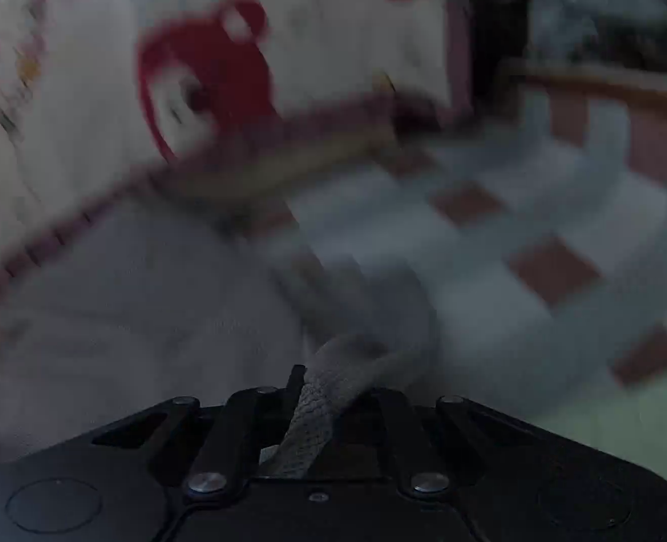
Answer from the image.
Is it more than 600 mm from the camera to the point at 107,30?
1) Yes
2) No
2
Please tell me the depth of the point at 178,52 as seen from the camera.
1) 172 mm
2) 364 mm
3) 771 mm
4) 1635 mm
2
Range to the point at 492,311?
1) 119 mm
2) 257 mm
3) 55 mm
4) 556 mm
2
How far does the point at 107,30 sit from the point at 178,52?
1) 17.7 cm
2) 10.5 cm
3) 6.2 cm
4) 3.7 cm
2
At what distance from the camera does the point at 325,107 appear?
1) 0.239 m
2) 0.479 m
2
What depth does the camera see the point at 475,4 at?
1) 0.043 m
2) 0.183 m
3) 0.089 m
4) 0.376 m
4
